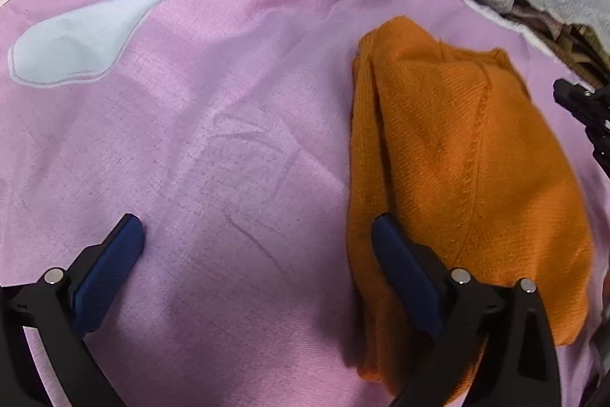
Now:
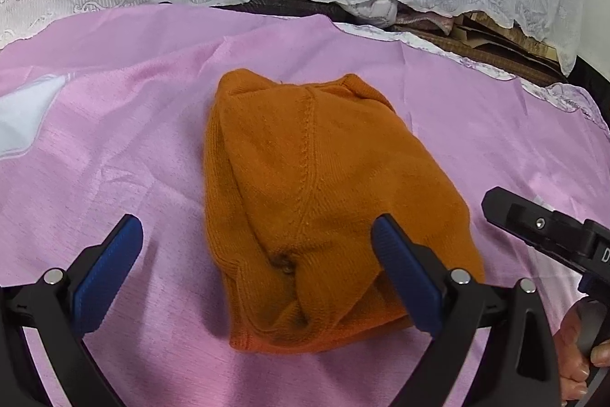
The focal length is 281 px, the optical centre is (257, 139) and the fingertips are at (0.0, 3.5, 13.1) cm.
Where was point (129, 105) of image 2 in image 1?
[249, 35]
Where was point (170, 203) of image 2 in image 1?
[316, 183]
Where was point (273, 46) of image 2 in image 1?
[403, 4]
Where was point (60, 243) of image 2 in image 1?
[143, 214]
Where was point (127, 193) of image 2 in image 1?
[257, 159]
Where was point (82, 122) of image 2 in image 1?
[183, 47]
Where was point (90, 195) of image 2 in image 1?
[192, 151]
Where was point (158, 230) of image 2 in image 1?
[300, 218]
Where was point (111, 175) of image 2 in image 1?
[230, 128]
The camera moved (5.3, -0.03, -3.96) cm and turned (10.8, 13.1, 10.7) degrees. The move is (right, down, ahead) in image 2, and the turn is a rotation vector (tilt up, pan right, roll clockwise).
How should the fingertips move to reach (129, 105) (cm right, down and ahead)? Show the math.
In image 1: (249, 35)
Lens distortion: too large to triangulate
Depth by eye: about 22.0 cm
Right of the camera: about -10.9 cm
Down from the camera: about -2.9 cm
From the fingertips = (right, down, depth) - fingertips = (-10.9, -2.9, 22.0) - (0.0, 3.5, 13.1) = (-10.9, -6.4, 8.9) cm
Between the fingers? no
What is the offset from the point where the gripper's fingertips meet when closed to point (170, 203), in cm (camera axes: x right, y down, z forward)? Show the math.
In image 1: (316, 183)
Lens distortion: small
Without the rotation = (316, 183) rotated by (-10.8, -13.1, -10.7) degrees = (265, 231)
Disparity in x = 265 - 170 = 95 px
Pixels from centre = 265 - 257 = 8 px
Depth = (focal length * move right - pixels from centre * move ahead) / disparity = (281 * 5.3 - 8 * (-3.96)) / 95 = (1489.3 - (-31.68)) / 95 = 1520.98 / 95 = 16.0 cm
Right of the camera: about -5.3 cm
Down from the camera: about 3.8 cm
From the fingertips = (right, down, depth) - fingertips = (-5.3, 3.8, 16.0) - (0.0, 3.5, 13.1) = (-5.3, 0.3, 2.9) cm
Between the fingers? no
